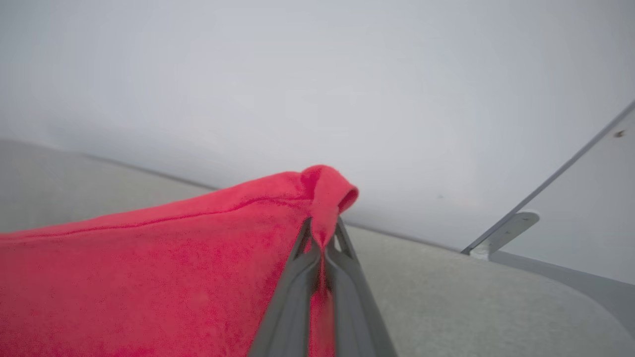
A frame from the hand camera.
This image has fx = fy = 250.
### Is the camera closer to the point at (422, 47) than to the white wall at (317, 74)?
yes

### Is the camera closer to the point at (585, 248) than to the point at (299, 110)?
no

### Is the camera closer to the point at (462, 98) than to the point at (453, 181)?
yes

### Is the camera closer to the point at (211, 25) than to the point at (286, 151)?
yes

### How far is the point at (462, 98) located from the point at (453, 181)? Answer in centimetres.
approximately 12.5 cm

